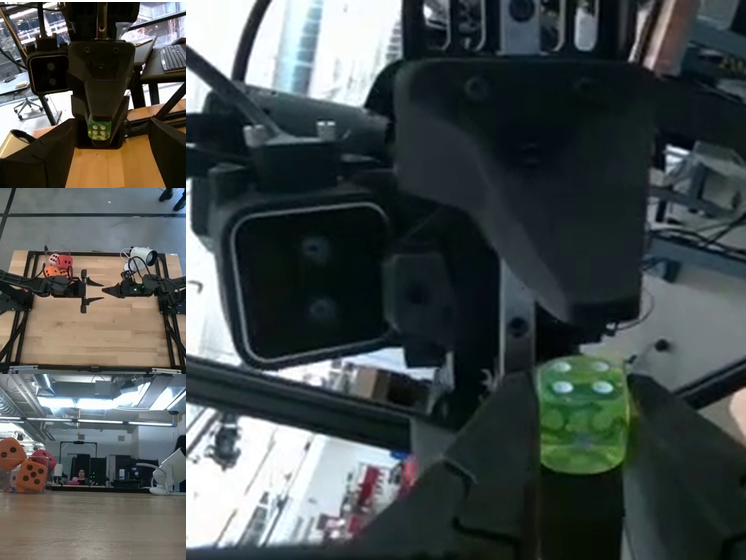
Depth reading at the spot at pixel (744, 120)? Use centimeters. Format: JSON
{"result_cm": 51}
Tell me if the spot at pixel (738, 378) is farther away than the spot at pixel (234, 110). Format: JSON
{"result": true}
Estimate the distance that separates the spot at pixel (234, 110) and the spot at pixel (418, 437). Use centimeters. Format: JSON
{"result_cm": 11}
